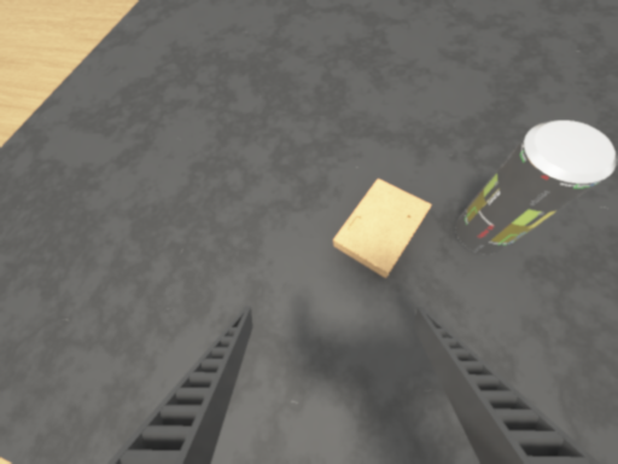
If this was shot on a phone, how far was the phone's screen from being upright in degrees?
64
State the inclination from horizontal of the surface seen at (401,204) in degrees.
0
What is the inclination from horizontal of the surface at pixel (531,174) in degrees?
90
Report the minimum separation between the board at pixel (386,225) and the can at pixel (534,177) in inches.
1.2
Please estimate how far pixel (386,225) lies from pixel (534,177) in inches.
5.3
